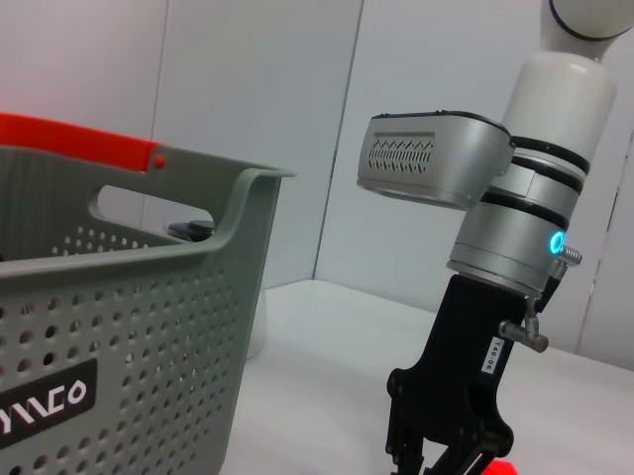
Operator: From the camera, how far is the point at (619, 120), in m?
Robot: Estimated at 0.777 m.
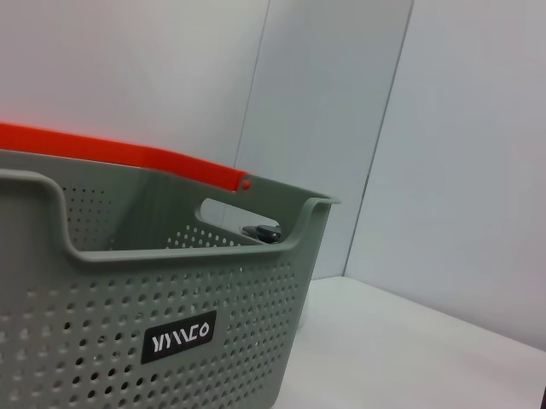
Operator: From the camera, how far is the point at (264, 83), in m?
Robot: Estimated at 0.706 m.
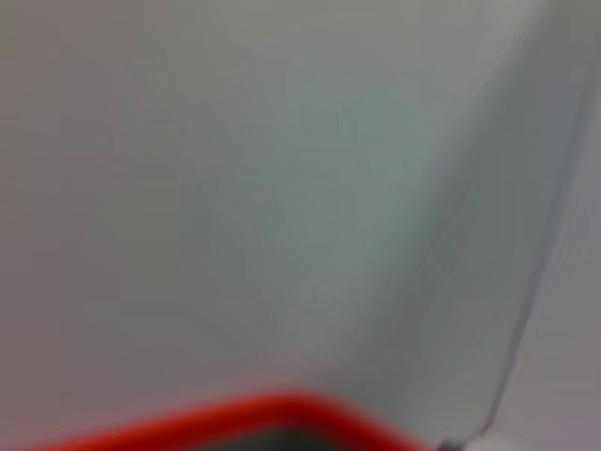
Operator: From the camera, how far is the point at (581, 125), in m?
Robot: Estimated at 0.693 m.
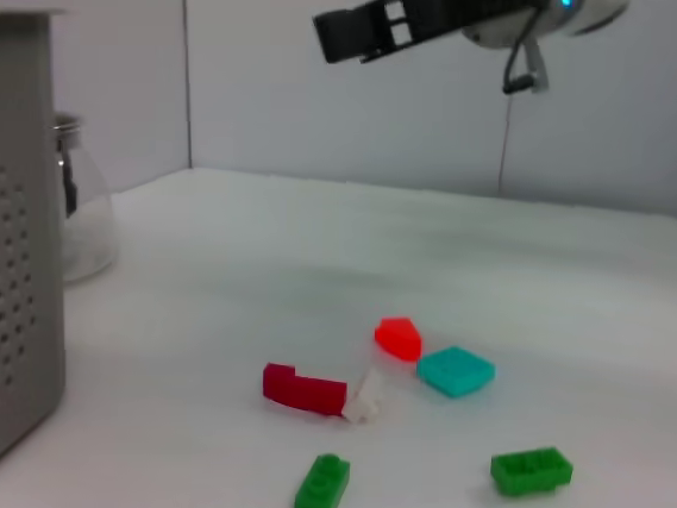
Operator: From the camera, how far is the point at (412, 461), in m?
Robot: Estimated at 0.342 m.
